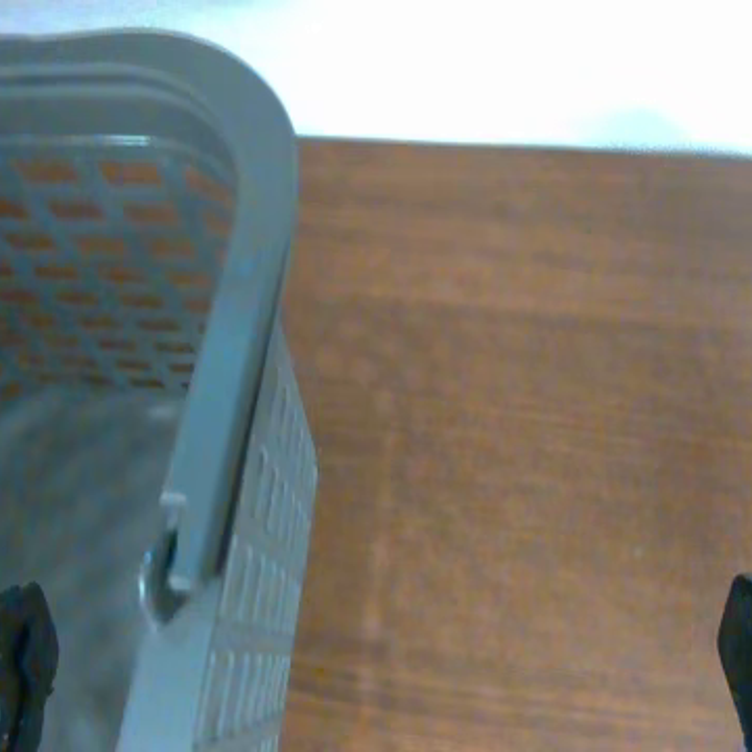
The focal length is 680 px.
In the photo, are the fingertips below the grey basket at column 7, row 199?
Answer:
Yes.
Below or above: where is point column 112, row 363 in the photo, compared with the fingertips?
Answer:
Above.
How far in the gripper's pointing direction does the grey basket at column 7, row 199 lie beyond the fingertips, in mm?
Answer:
249 millimeters.
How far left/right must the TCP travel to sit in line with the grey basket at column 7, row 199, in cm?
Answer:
Left: 18.1 centimeters.
